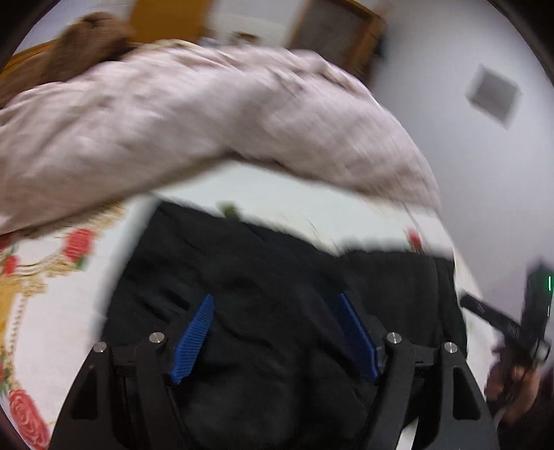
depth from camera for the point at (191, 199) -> 36.4 cm from the camera.
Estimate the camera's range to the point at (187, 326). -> Looks like 8.1 cm.
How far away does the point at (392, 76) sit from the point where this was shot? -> The camera is 139.3 cm from the point at (392, 76).
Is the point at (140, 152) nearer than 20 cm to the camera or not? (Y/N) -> N.
